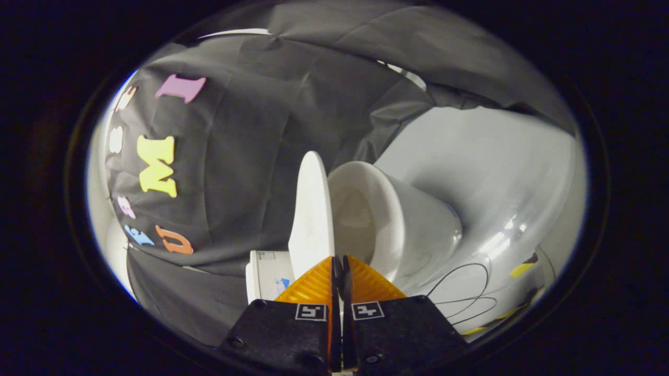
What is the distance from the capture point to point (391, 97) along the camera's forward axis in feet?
2.36

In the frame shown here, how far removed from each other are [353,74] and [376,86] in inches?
5.61

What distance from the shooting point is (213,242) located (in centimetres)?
95.0

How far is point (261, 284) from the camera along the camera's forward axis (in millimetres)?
415

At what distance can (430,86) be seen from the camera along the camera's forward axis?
536 millimetres

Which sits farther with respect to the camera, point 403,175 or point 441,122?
point 403,175

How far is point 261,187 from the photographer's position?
0.93 m

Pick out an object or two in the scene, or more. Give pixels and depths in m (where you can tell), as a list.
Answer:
- white toilet lid [311, 209]
- white tank [266, 276]: 0.456 m
- white floor [496, 172]
- bowl [397, 229]

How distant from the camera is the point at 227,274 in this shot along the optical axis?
3.603 ft

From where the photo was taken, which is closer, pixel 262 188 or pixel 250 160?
pixel 250 160

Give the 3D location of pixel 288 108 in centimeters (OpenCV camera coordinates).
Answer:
(-25.6, -47.9, 73.0)

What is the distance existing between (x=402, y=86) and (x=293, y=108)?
1.866 ft

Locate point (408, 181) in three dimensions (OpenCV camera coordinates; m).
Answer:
(0.320, -0.046, 0.735)

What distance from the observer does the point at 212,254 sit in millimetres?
988

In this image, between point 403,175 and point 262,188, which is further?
point 262,188

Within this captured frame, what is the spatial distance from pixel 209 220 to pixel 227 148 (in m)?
0.58

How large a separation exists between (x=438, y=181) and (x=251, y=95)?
944mm

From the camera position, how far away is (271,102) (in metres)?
0.67
